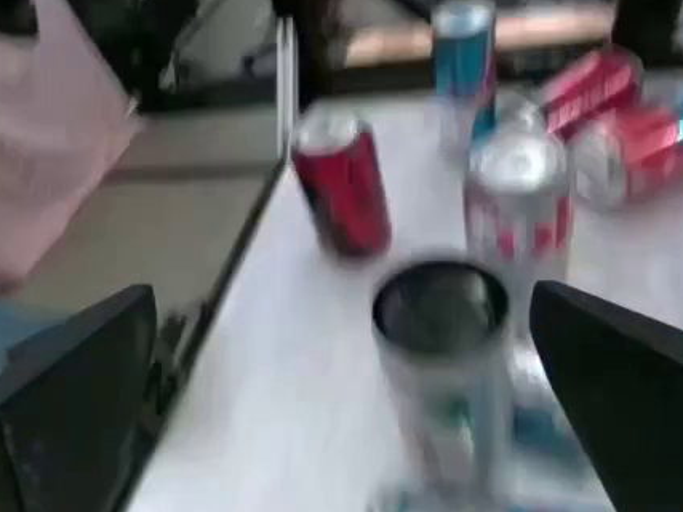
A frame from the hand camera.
The silver can at pixel (x=443, y=300) left of the gripper? Reply YES or NO.
NO

Does the direction the gripper faces take it within 4 cm of the red can at pixel (x=333, y=151)? Reply YES or NO.
YES

Could you estimate how far the silver can at pixel (x=443, y=300) is from the camera (centimetres)?
21.4

